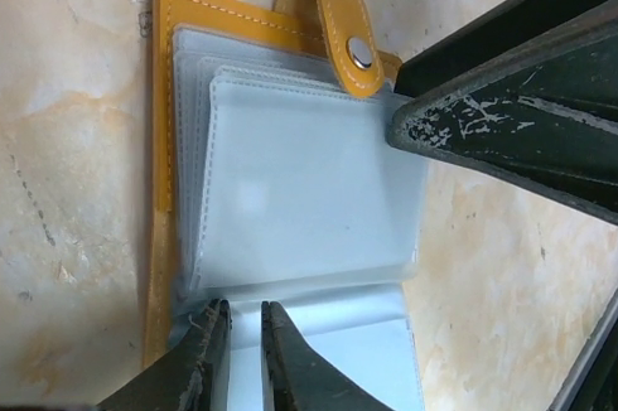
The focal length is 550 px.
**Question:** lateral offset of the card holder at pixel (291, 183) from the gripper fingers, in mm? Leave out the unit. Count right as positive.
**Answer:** +13

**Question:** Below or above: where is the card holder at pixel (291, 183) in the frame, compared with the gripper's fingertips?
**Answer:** above

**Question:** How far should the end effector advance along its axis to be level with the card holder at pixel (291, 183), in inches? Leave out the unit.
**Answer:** 1.0

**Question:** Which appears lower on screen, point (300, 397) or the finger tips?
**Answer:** point (300, 397)

